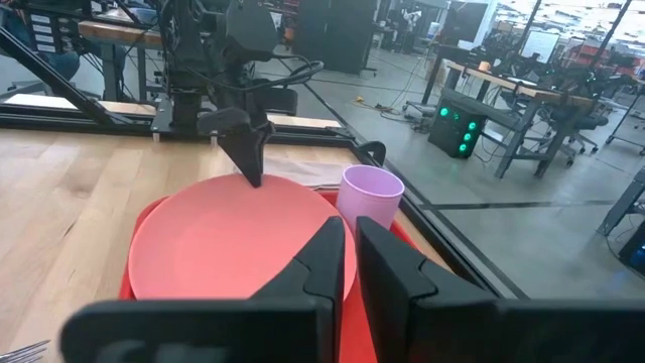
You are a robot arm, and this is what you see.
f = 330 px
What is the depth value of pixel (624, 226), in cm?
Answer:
About 242.1 cm
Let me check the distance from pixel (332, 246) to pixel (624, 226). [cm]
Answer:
About 326.8 cm
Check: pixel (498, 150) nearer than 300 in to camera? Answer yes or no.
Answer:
Yes
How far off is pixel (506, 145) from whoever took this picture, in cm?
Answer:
About 318.5 cm
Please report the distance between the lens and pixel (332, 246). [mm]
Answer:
About 81 mm
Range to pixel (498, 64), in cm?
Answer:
About 338.3 cm
